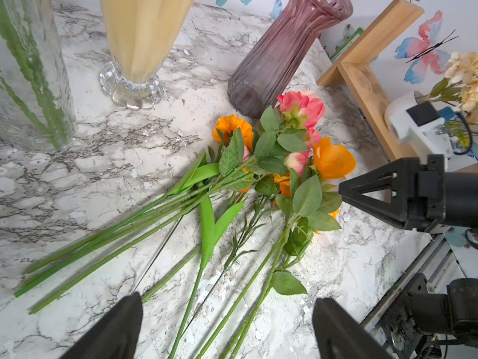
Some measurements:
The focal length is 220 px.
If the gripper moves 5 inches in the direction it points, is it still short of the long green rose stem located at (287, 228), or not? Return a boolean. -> true
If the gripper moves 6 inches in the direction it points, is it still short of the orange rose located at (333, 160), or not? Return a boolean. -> true
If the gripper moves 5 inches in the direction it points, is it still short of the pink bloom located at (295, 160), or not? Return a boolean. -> true
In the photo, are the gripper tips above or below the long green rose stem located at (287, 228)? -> below
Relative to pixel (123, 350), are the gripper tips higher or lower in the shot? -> higher
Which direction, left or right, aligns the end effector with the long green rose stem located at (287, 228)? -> right
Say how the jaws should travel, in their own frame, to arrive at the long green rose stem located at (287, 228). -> right 3.8 inches / down 5.3 inches / forward 8.7 inches
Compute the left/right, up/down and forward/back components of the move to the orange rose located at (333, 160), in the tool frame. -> right 6.6 inches / down 1.7 inches / forward 10.3 inches
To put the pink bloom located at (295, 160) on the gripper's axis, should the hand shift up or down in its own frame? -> down
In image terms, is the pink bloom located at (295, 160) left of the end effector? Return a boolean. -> false
